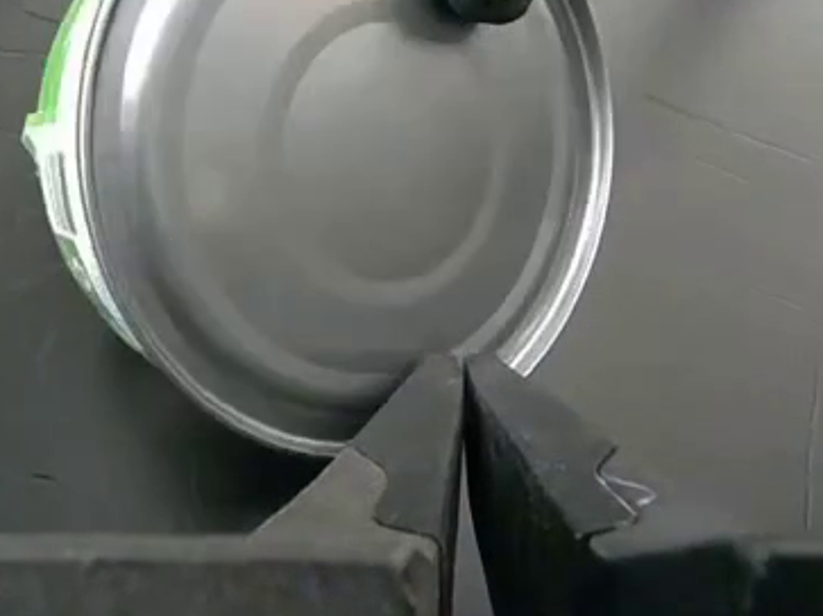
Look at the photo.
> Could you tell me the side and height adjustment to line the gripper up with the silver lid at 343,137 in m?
0.018 m to the left, 0.034 m up
